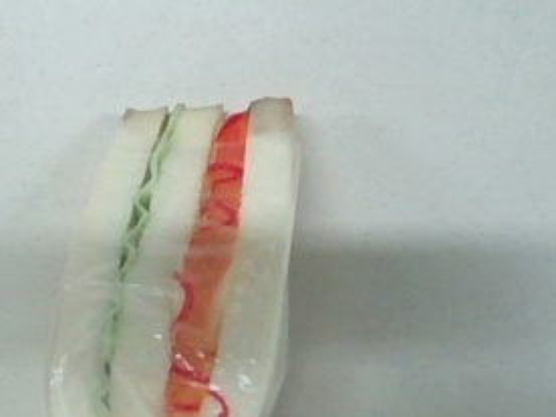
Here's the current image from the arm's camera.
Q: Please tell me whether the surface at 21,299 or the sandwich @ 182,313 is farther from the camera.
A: the surface at 21,299
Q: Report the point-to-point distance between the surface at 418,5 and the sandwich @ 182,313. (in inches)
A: approx. 4.4 in
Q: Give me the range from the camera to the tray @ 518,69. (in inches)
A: approx. 8.9 in
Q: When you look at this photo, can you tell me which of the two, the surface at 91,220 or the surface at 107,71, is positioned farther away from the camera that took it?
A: the surface at 107,71
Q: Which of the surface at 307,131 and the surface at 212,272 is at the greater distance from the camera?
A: the surface at 307,131
